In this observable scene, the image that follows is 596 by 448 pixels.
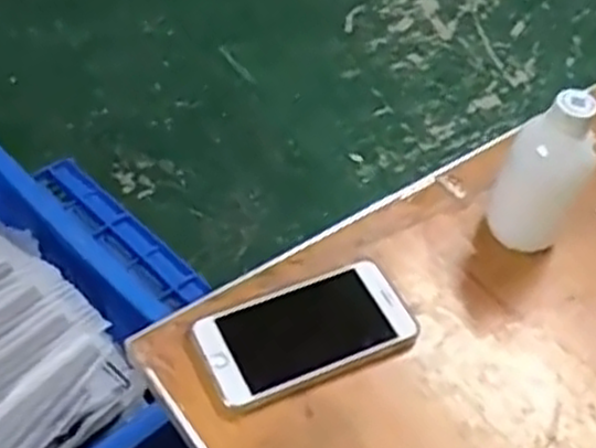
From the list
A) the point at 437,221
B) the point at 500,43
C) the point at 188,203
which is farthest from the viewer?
the point at 500,43

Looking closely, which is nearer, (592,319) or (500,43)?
(592,319)

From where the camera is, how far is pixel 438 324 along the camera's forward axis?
670 millimetres

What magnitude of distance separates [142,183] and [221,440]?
107.2 centimetres

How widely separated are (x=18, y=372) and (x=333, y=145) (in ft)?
3.901

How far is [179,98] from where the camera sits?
73.17 inches

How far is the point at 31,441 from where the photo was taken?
2.113ft

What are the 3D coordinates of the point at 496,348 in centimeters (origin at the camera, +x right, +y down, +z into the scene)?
(15.0, 9.4, 66.5)

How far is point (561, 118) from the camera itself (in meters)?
0.633

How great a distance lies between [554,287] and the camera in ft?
2.328

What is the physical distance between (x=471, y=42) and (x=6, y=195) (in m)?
1.439

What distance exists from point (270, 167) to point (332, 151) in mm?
139

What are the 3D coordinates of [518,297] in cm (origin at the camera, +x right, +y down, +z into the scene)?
(17.7, 5.9, 70.2)

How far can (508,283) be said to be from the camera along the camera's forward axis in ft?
2.334

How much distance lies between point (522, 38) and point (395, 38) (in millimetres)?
301

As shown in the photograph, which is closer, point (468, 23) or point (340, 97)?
point (340, 97)

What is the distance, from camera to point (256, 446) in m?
0.582

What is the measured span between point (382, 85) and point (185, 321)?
4.041 feet

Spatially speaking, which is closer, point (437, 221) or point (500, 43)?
point (437, 221)

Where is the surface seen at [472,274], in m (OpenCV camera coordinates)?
(0.143, 0.041, 0.712)

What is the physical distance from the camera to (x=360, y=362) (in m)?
0.630

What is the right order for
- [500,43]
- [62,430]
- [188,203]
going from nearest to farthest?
[62,430], [188,203], [500,43]

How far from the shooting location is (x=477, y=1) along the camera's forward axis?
2.121 meters
